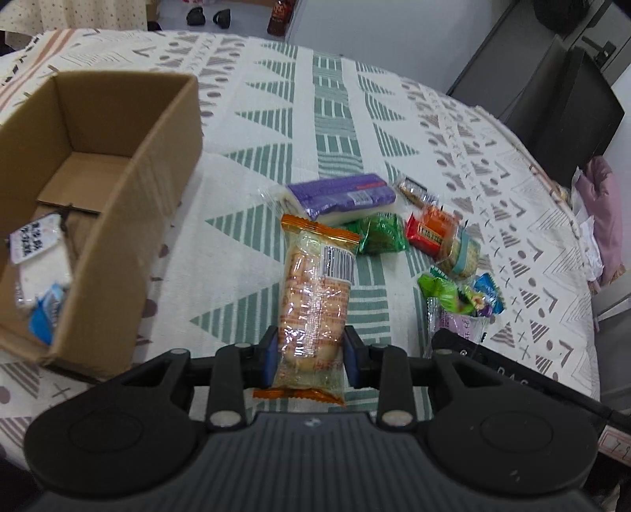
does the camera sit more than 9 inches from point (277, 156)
Yes
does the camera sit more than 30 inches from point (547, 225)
No
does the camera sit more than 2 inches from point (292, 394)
Yes
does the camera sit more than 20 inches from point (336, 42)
Yes
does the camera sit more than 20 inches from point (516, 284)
No
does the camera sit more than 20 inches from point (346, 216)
No
